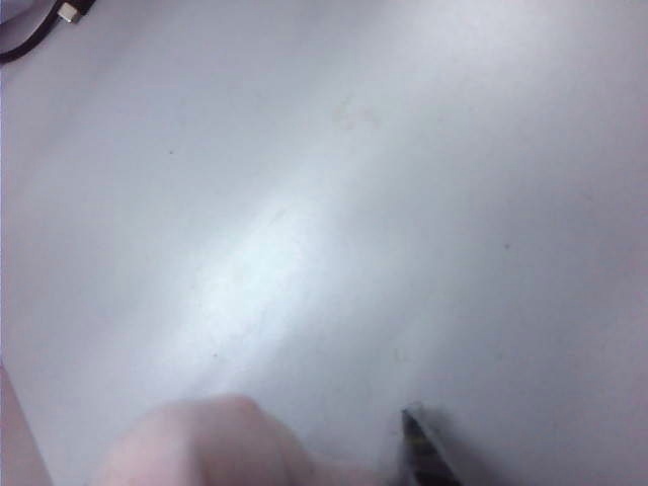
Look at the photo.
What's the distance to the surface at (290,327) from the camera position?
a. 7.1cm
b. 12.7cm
b
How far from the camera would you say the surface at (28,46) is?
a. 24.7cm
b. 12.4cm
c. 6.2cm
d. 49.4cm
a
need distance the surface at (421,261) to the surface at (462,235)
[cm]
1.2cm
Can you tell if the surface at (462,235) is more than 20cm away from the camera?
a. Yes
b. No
b
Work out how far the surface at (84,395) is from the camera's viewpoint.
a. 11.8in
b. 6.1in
b
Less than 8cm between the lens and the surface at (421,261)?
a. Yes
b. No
b
